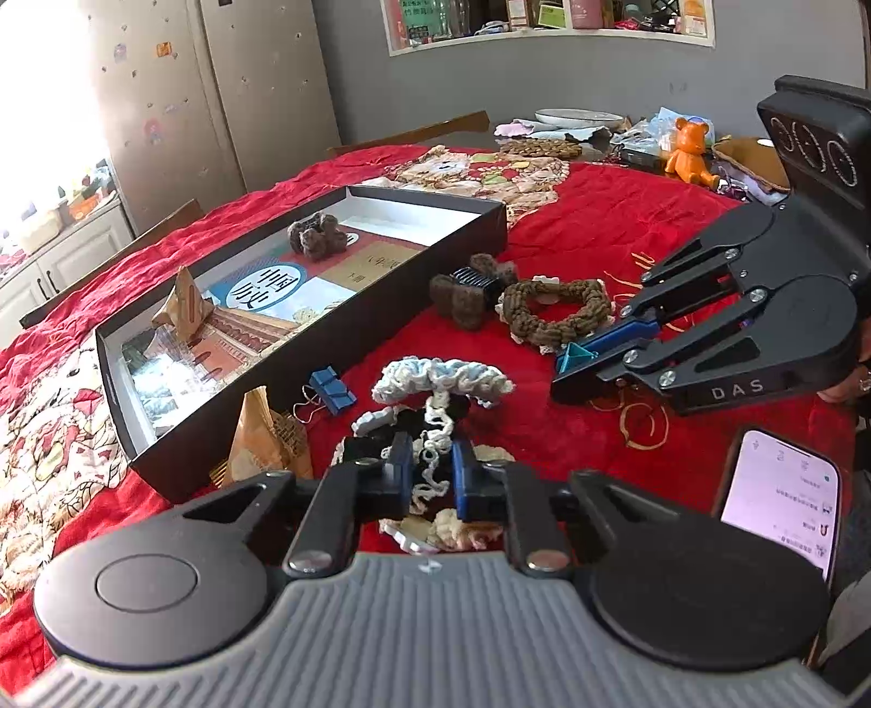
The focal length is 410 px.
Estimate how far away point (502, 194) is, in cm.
45.4
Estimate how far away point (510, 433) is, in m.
0.192
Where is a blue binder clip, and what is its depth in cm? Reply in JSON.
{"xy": [332, 390], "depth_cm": 22.1}
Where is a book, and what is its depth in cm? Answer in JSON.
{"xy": [271, 294], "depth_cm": 33.1}
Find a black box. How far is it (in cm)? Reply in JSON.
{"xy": [413, 284], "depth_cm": 26.7}
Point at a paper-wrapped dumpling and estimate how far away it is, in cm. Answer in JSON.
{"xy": [182, 304], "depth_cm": 27.6}
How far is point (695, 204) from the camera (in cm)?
38.5
